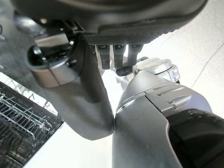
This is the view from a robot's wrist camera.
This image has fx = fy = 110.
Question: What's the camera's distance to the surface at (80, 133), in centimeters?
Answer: 7.9 centimeters

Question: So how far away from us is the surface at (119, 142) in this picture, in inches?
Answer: 3.4 inches

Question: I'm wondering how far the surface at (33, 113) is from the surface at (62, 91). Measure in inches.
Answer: 23.3 inches

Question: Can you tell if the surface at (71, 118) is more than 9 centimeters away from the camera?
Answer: nope

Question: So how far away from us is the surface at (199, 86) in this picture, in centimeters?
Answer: 67.0 centimeters

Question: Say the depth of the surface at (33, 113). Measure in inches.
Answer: 20.1 inches

